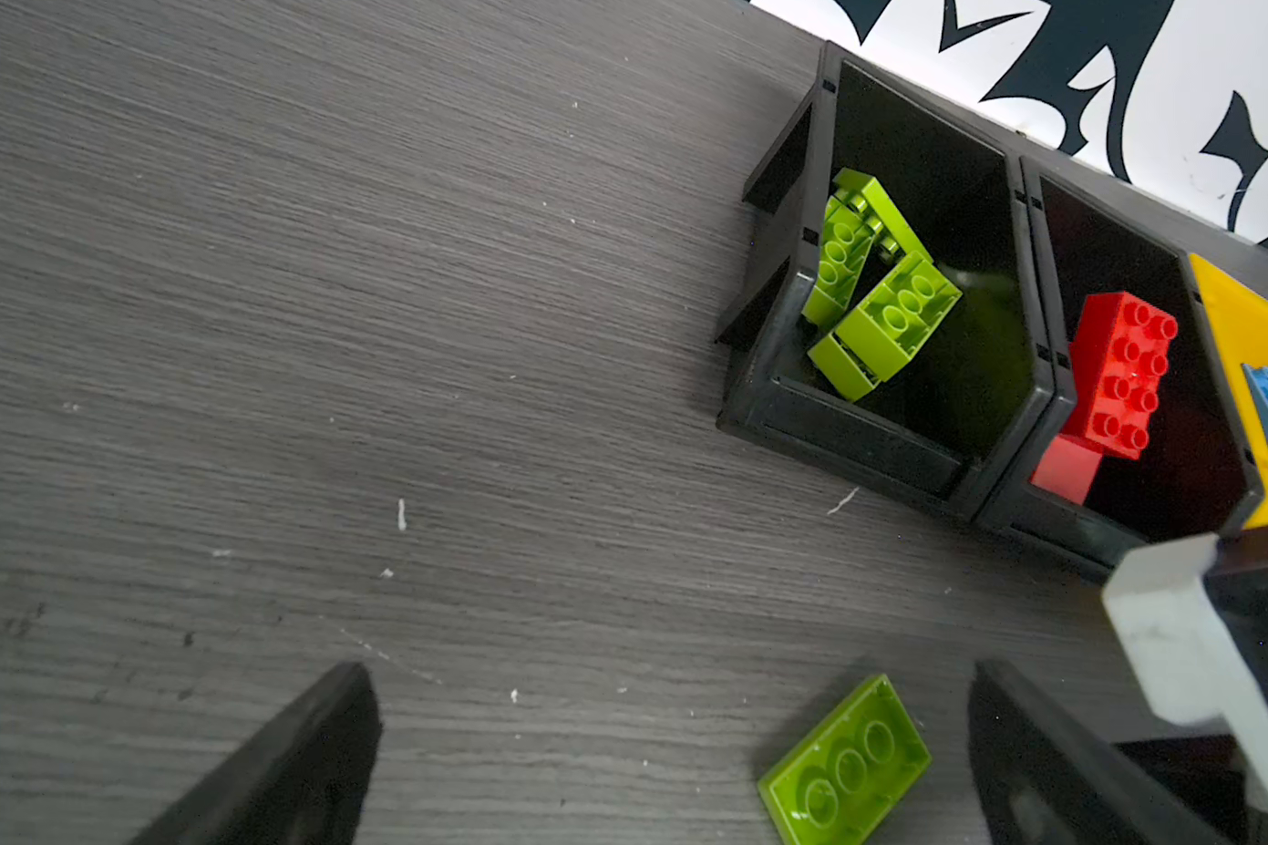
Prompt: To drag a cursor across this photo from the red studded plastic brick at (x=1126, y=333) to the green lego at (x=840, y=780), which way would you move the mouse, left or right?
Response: left

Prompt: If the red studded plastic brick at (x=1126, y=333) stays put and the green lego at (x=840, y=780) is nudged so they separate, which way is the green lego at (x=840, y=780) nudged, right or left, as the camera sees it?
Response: left

